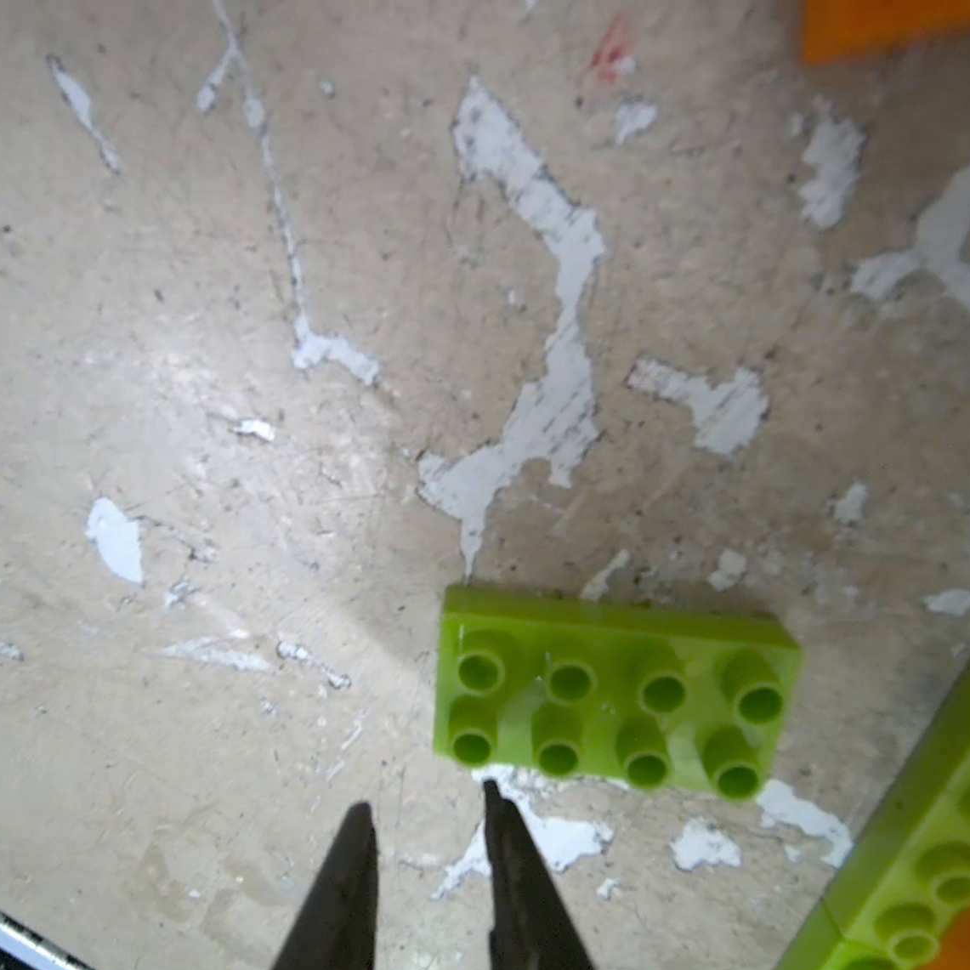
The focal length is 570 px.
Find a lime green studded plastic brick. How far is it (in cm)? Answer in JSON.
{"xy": [643, 695], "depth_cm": 10.0}
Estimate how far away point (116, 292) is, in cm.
10.1
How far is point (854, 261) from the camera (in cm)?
8.7
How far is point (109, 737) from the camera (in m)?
0.14
